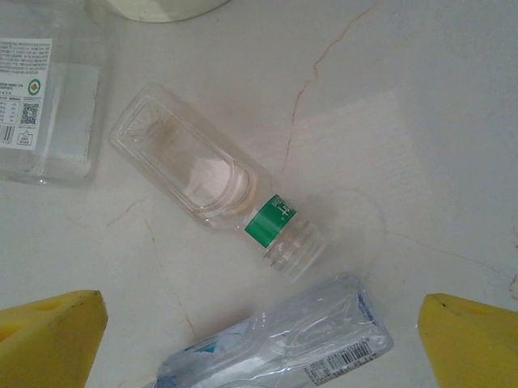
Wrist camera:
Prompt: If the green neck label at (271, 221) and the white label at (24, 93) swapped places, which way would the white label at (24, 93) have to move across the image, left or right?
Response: right

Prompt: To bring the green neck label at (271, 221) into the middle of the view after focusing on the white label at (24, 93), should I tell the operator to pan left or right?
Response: right

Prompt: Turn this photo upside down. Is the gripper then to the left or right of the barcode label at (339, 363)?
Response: right

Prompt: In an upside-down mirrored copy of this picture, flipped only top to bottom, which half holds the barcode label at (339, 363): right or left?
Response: right

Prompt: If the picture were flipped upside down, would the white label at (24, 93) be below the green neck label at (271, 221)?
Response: yes

